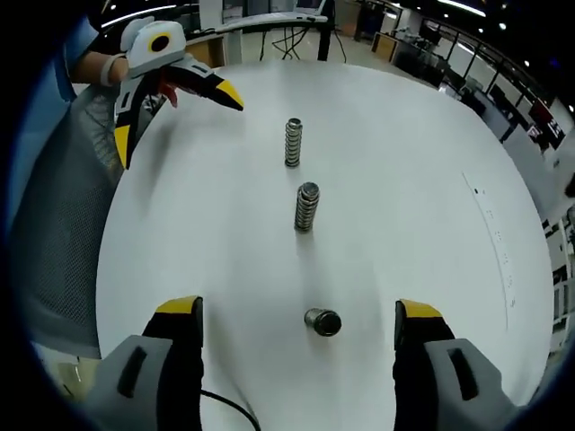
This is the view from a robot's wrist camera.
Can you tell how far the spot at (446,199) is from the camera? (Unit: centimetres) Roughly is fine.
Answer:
20 centimetres.
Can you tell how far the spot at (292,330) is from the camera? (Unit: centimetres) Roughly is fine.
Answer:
13 centimetres.
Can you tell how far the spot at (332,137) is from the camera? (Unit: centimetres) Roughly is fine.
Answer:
23 centimetres.
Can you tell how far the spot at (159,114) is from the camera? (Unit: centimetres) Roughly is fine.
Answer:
27 centimetres.
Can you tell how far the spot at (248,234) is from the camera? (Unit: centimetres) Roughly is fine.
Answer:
17 centimetres.
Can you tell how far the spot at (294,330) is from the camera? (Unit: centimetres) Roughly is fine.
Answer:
13 centimetres.
